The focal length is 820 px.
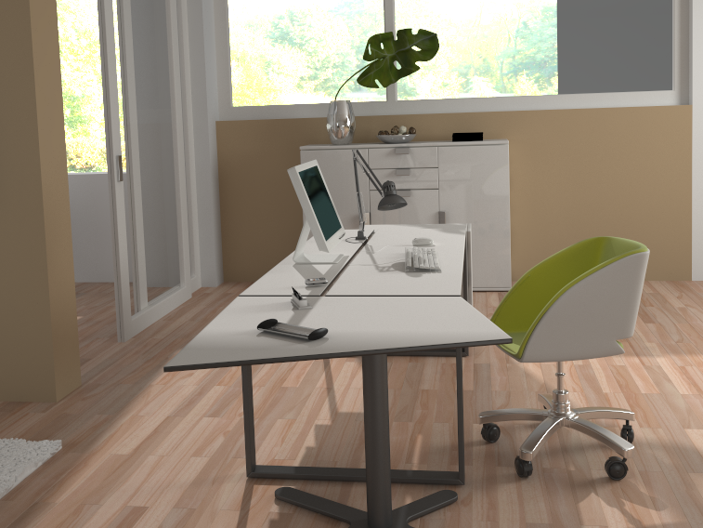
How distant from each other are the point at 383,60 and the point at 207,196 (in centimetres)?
172

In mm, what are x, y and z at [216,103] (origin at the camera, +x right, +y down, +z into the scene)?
(-1081, -1285, 6466)

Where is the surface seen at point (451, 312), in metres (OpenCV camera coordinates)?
(0.32, 0.15, 2.63)

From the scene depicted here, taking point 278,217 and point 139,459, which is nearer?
point 139,459

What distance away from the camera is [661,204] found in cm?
606

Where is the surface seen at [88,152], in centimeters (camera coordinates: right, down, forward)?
(-428, -181, 1319)

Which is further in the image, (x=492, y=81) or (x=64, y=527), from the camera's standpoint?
(x=492, y=81)

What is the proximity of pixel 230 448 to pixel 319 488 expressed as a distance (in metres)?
0.53

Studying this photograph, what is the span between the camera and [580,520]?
9.01ft

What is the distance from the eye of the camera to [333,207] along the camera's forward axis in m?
3.79

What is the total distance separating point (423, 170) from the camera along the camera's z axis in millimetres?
5895

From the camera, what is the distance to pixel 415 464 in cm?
320

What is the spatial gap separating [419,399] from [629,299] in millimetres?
1221

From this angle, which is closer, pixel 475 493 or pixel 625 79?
pixel 475 493

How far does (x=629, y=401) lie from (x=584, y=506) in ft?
3.49

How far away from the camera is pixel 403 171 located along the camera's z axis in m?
5.89

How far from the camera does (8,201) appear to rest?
386cm

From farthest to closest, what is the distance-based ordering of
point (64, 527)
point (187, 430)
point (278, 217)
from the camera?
1. point (278, 217)
2. point (187, 430)
3. point (64, 527)

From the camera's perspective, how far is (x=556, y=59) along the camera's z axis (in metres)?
6.07

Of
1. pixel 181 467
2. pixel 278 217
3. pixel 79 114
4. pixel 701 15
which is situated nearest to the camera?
pixel 181 467

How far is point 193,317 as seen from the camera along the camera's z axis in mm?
5560

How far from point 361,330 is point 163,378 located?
214 centimetres

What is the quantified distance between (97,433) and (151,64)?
2737mm
